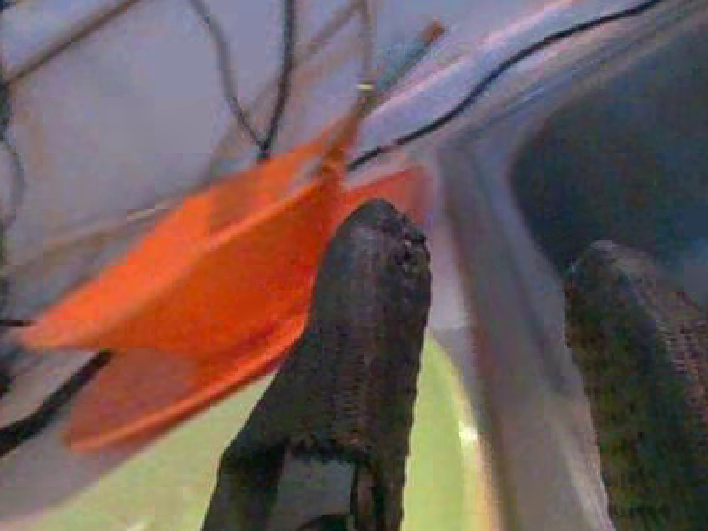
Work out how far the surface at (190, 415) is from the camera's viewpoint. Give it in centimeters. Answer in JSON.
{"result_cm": 32.2}

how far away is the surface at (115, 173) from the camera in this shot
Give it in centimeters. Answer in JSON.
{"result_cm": 58.8}

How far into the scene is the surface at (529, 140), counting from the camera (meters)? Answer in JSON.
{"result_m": 0.429}

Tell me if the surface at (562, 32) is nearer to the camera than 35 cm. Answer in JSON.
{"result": false}

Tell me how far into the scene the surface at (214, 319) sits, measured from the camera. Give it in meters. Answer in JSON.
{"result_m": 0.344}

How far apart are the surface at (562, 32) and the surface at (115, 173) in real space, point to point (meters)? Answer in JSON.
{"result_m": 0.370}

